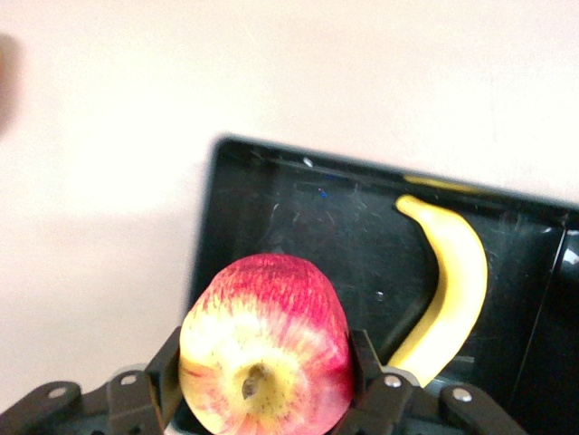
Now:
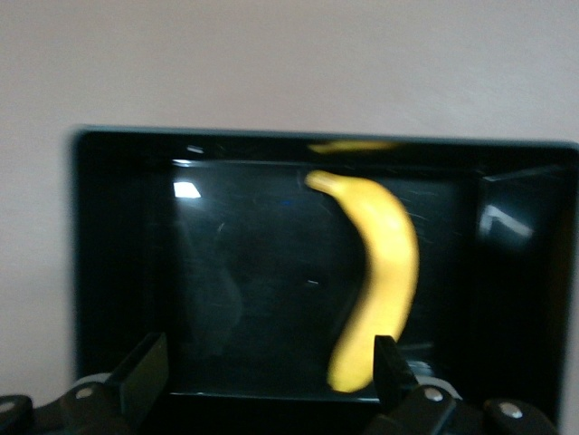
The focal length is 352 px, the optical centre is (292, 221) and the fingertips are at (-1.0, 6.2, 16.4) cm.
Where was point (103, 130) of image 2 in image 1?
[246, 140]
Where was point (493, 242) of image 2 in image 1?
[565, 287]
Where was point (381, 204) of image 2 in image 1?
[463, 238]
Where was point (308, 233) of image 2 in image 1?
[385, 248]
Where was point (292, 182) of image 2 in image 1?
[381, 201]
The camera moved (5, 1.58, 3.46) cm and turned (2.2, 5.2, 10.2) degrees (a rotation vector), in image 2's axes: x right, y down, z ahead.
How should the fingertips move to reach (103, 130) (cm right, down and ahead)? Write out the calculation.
Same point in image 1: (246, 140)
Lens distortion: small
With the camera's turn undone = (246, 140) rotated by (-2.2, -5.2, -10.2) degrees = (201, 165)
Disparity in x = 201 - 103 = 98 px
Pixels from centre = 201 - 292 = -91 px
Depth = (focal length * move right - pixels from centre * move ahead) / disparity = (352 * 5 - (-91) * 3.46) / 98 = (1760 - (-314.86)) / 98 = 2074.86 / 98 = 21.2 cm
Right of the camera: about -11.5 cm
Down from the camera: about -5.6 cm
Offset = (right, down, depth) - fingertips = (-11.5, -5.6, 21.2) - (-1.0, 6.2, 16.4) = (-10.5, -11.8, 4.8) cm
Would closing now pinch that exact spot? no
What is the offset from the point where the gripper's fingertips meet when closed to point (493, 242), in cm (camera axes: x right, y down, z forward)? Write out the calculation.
Same point in image 1: (565, 287)
Lens distortion: small
With the camera's turn undone = (565, 287) rotated by (-2.2, -5.2, -10.2) degrees = (526, 252)
Disparity in x = 526 - 493 = 33 px
Pixels from centre = 526 - 292 = 234 px
Depth = (focal length * move right - pixels from centre * move ahead) / disparity = (352 * 5 - 234 * 3.46) / 33 = (1760 - 809.64) / 33 = 950.36 / 33 = 28.8 cm
Right of the camera: about 16.6 cm
Down from the camera: about 1.7 cm
Offset = (right, down, depth) - fingertips = (16.6, 1.7, 28.8) - (-1.0, 6.2, 16.4) = (17.6, -4.5, 12.4) cm
Would closing now pinch that exact spot? no
